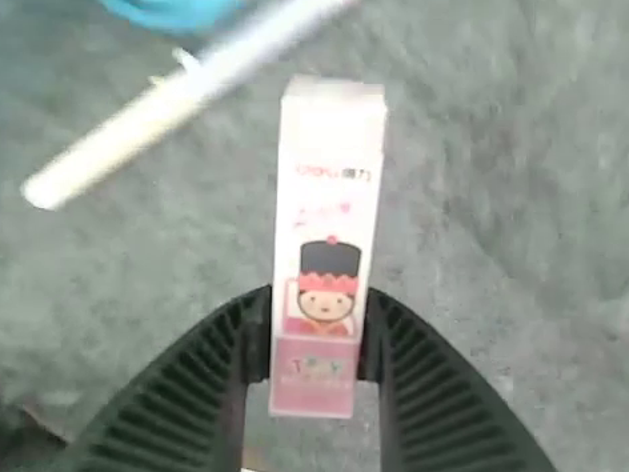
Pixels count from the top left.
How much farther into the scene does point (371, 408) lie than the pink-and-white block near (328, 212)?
0.148 m
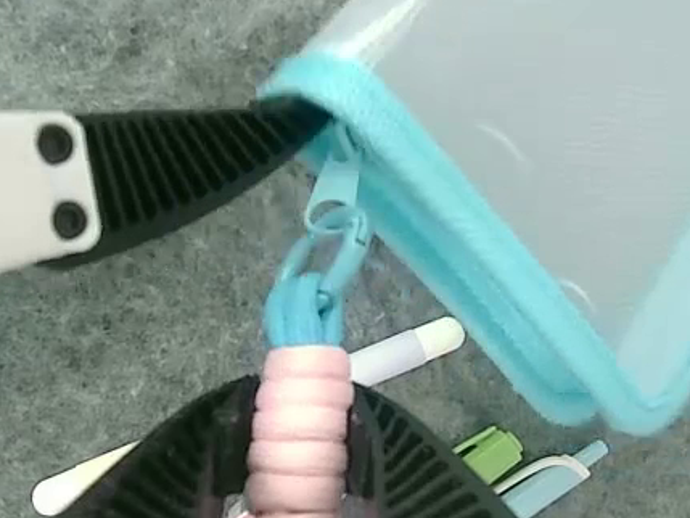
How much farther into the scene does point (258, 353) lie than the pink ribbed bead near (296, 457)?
0.118 m
